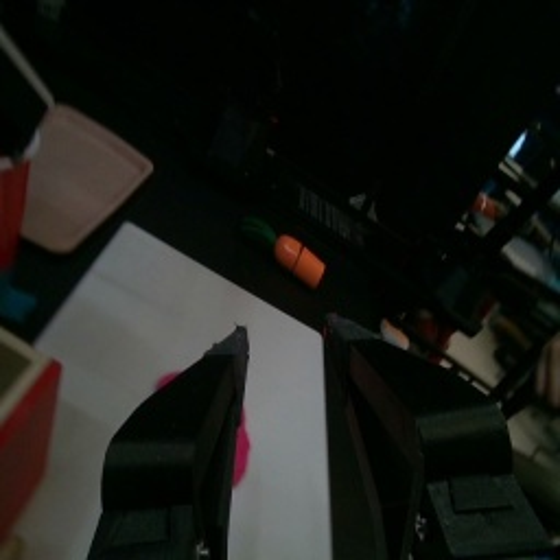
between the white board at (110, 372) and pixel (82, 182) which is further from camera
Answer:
Pixel (82, 182)
